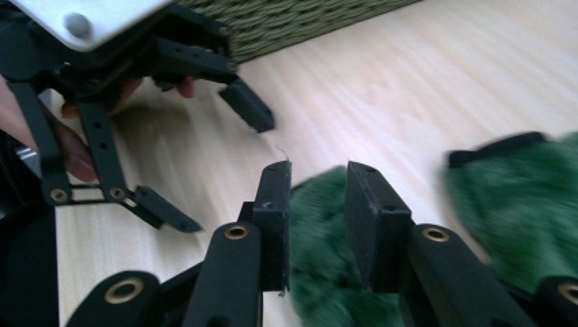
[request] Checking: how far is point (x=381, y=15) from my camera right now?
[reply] 28.3 centimetres.
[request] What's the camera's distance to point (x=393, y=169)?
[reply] 19.5 centimetres.
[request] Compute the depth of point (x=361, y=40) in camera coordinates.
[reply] 26.7 centimetres.
